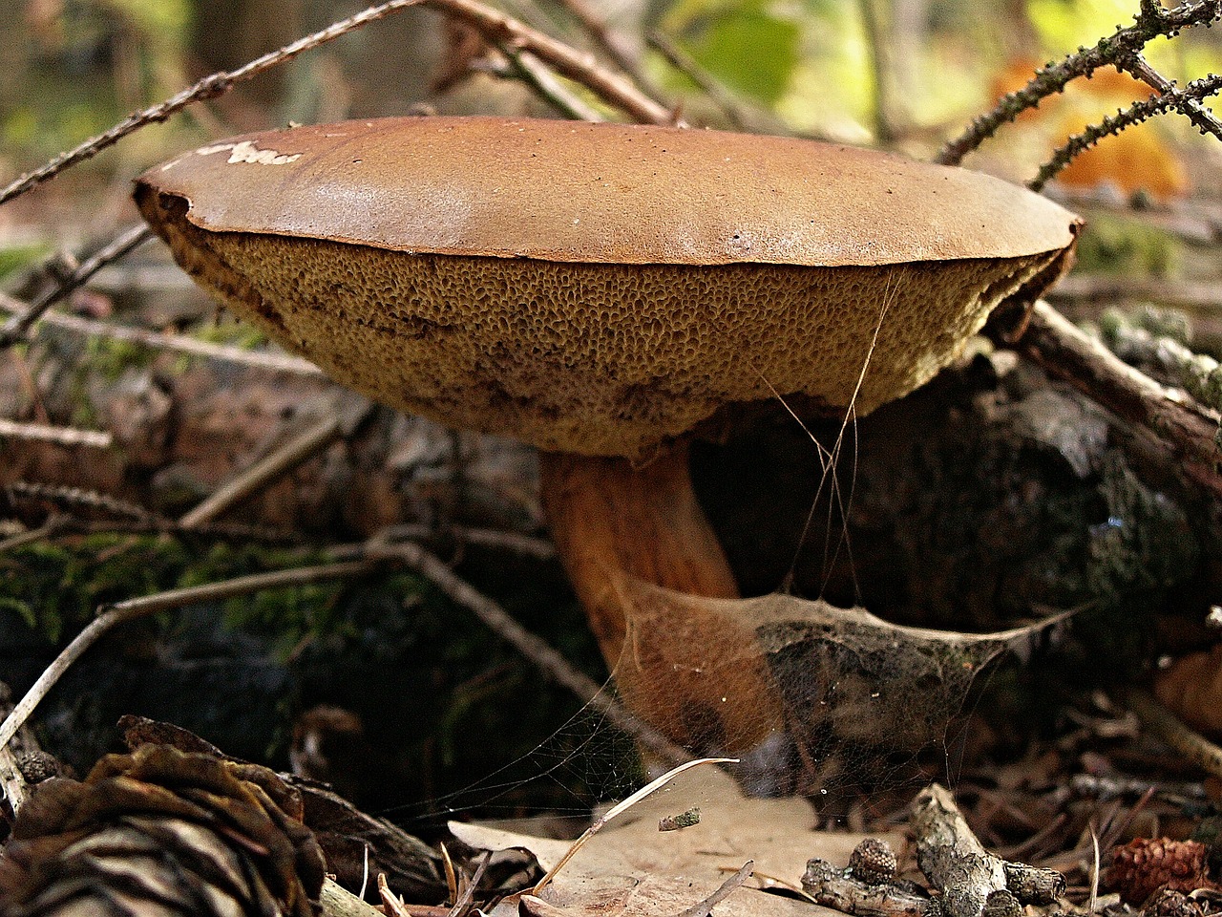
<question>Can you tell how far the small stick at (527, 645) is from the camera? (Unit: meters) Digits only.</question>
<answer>0.151</answer>
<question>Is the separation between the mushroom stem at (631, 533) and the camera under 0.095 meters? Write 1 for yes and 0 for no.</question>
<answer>0</answer>
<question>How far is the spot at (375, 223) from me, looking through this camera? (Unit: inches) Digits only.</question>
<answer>3.9</answer>
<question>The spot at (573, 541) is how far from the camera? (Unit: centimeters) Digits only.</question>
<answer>14.2</answer>
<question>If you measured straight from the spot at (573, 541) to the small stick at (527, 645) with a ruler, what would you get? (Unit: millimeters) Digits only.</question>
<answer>18</answer>
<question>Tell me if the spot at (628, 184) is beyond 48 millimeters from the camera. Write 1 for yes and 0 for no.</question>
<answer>1</answer>
